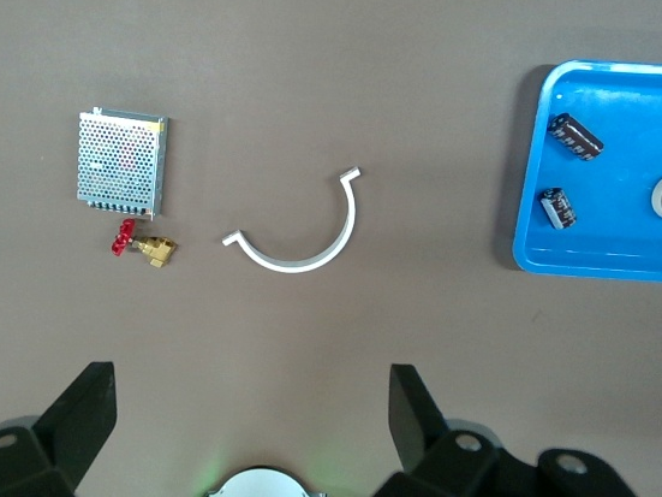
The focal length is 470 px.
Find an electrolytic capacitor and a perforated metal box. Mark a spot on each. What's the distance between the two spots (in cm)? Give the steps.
Electrolytic capacitor: pixel (570, 132), depth ~ 55.5 cm
Perforated metal box: pixel (121, 159), depth ~ 57.6 cm
Gap across the image ~ 54.6 cm
Depth gap = 57.6 - 55.5 = 2.1 cm
Straight-line distance = sqrt(gap across the image**2 + depth gap**2) = sqrt(54.6**2 + 2.1**2) = 54.6 cm
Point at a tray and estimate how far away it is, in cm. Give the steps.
Pixel: (612, 96)
Opposite edges: (586, 276), (598, 62)
Size in pixels = sqrt((598 - 586)**2 + (276 - 62)**2) = 214 px
Real size ~ 26.3 cm
Depth = focal length * real size / size in pixels = 470 * 26.3 / 214 = 57.8 cm
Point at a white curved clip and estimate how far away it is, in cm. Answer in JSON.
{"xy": [290, 267], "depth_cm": 61.6}
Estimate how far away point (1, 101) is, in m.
0.60
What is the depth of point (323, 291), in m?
0.64
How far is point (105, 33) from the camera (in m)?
0.58
